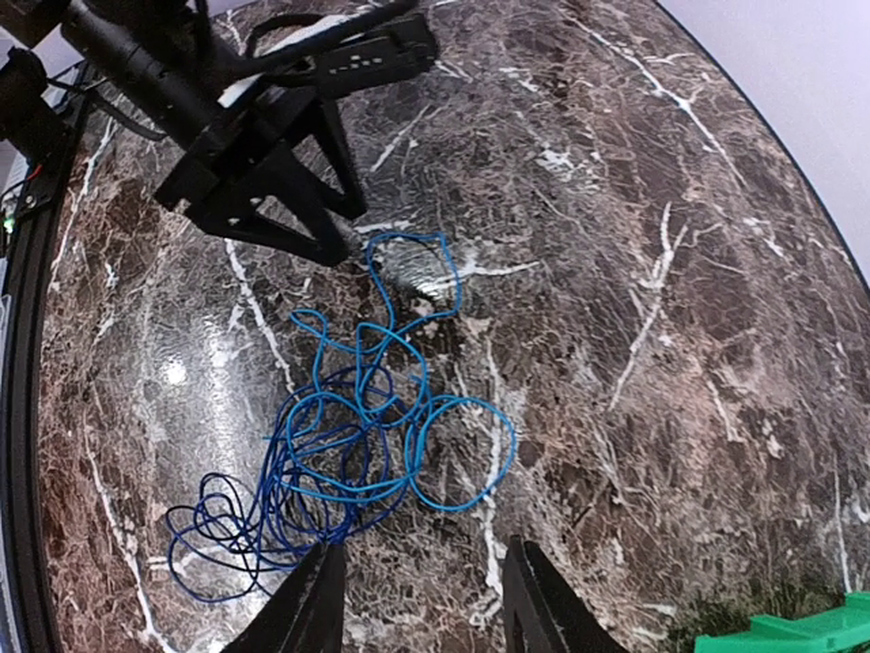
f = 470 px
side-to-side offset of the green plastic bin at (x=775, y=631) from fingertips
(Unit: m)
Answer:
right by 0.199 metres
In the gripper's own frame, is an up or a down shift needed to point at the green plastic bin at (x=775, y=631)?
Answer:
down
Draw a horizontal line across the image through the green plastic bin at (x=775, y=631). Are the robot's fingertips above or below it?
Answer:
above
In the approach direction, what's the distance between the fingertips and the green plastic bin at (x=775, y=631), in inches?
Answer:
0.7 inches
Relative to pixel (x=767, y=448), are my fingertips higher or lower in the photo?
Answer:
lower
